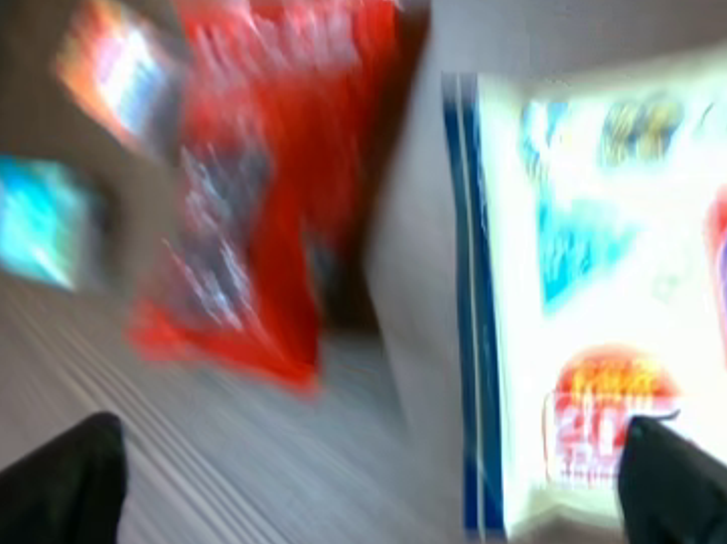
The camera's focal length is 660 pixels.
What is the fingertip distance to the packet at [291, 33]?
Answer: The fingertips are 20.4 cm from the packet at [291, 33].
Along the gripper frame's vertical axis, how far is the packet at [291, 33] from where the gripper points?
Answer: For the arm to point straight at the packet at [291, 33], its up/down shift in gripper coordinates is 2.4 cm up.
